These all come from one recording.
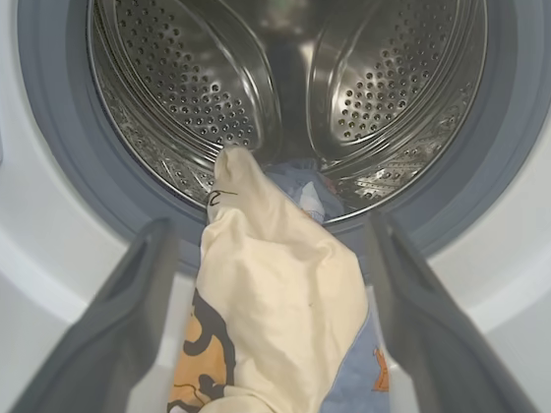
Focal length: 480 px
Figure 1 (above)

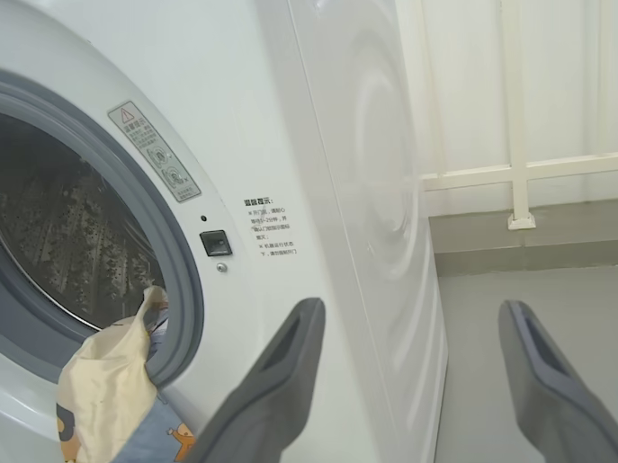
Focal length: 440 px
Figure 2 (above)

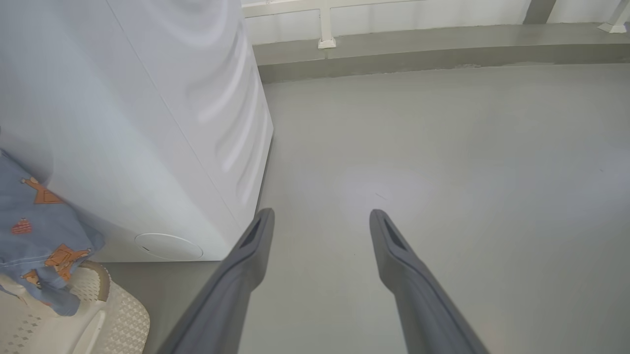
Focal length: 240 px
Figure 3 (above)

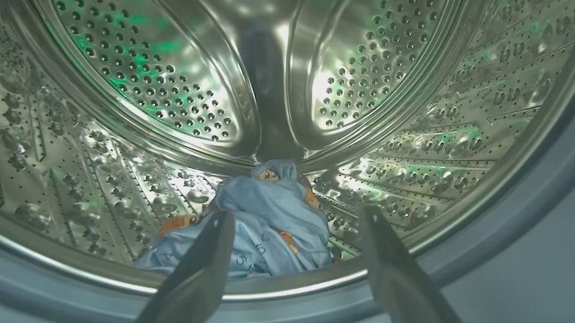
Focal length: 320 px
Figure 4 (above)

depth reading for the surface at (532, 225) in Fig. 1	349 mm
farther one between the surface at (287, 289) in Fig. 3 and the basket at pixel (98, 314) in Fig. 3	the surface at (287, 289) in Fig. 3
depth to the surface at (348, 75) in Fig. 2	420 mm
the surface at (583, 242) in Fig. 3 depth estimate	414 mm
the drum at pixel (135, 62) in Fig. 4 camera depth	411 mm
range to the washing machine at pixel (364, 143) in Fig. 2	451 mm
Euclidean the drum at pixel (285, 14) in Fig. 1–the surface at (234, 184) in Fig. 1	288 mm
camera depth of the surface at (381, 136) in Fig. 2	514 mm
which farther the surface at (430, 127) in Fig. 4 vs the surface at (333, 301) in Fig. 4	the surface at (430, 127) in Fig. 4
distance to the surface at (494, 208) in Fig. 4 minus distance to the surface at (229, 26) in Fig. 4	-224 mm
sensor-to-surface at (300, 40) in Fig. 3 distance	1110 mm
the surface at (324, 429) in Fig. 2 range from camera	407 mm
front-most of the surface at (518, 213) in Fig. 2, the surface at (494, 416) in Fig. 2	the surface at (494, 416) in Fig. 2
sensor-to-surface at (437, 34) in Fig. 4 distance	377 mm
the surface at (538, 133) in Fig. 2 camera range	1133 mm
